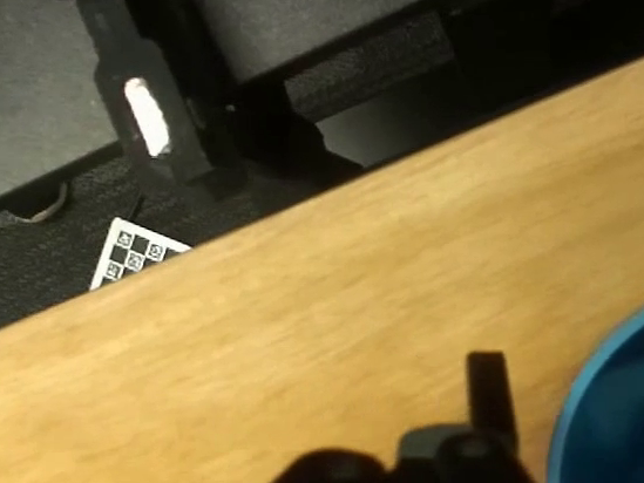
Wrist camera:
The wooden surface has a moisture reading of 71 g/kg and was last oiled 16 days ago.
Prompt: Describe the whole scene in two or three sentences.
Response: A light wooden surface runs diagonally across the view, with the curved edge of a blue round object at the right and dark gripper parts at the bottom. Beyond the wood's edge are black equipment, grey panels and part of a white card with a black-and-white checkered pattern.

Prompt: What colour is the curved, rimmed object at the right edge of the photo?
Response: Blue

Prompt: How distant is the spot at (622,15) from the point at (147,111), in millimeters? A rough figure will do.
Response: 757

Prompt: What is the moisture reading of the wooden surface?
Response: The wooden surface has a moisture reading of 71 g/kg.

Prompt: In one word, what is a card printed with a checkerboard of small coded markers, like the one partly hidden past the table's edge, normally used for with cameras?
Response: Calibration

